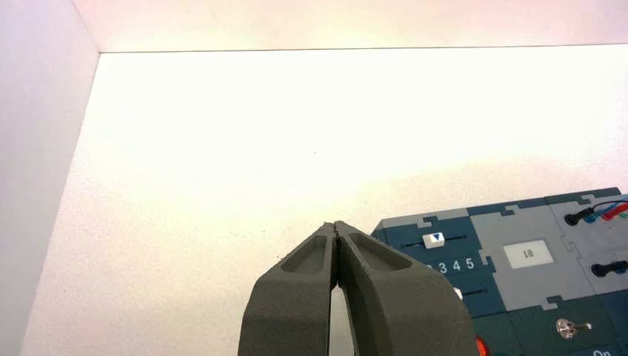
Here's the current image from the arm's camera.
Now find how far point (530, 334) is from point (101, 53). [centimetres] About 72 centimetres apart.
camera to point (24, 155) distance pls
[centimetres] Around 37 centimetres.
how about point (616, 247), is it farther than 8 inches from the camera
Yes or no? Yes
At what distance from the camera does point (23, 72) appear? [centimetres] Close to 38 centimetres.
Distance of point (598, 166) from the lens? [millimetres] It's roughly 504 millimetres from the lens.
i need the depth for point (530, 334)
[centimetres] Approximately 30 centimetres.
